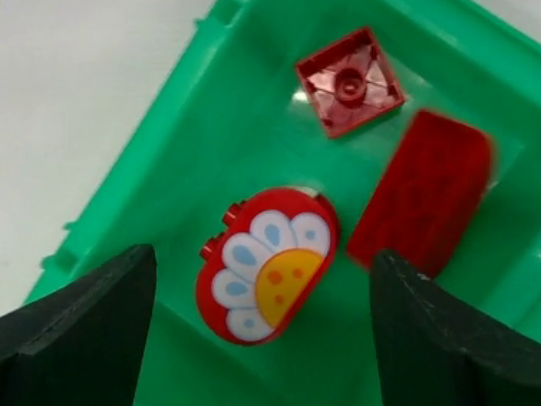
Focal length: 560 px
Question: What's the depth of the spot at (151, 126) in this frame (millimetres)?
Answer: 163 mm

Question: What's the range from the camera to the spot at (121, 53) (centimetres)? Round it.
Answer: 24 cm

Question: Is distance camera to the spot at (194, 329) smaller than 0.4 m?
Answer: Yes

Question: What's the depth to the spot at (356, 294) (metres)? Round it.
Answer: 0.23 m

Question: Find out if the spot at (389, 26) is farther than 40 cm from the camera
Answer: No

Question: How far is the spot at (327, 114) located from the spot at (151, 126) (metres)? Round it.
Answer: 0.08 m

